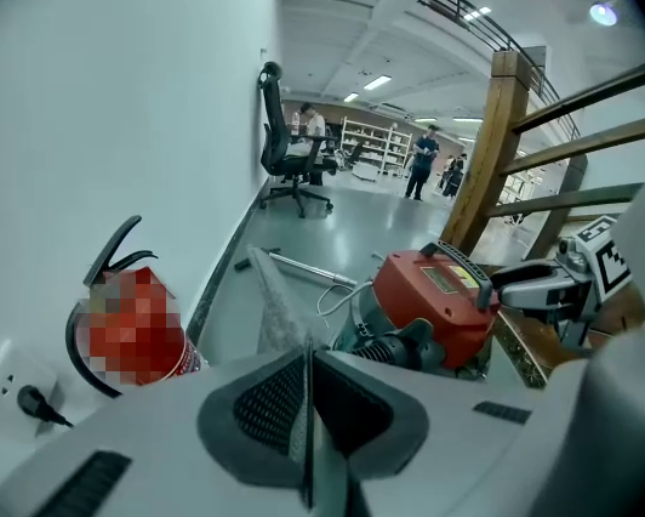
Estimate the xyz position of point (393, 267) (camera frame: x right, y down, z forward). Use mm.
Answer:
(109, 14, 274)

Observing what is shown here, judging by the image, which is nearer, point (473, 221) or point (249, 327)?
point (249, 327)

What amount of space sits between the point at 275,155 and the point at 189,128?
0.919 metres

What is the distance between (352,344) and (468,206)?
951mm

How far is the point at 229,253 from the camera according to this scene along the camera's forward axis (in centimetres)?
86.1

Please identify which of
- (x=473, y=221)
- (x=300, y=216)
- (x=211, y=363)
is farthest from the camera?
(x=300, y=216)

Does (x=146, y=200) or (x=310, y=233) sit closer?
(x=146, y=200)

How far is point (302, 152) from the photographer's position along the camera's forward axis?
1.278 metres

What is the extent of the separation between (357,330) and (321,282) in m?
0.566

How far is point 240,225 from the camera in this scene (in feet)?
3.468

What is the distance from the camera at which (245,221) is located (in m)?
1.187

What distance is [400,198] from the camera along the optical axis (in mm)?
2852

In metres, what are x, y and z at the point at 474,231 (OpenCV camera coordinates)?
(0.810, -0.148, 0.825)

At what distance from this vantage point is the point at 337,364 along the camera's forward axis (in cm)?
8.8

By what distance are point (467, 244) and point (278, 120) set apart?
142.8 cm

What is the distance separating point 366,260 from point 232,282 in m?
0.777

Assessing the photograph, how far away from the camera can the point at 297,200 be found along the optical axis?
1.534 metres

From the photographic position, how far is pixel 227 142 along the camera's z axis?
70.2 cm

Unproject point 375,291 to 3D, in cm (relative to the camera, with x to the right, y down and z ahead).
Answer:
(9.0, 5.6, 30.4)

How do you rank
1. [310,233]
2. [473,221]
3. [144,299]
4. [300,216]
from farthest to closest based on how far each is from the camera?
[300,216], [310,233], [473,221], [144,299]

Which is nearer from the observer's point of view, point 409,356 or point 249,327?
point 409,356

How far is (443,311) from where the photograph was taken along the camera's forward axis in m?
0.204

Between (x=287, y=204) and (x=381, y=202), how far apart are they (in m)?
1.358
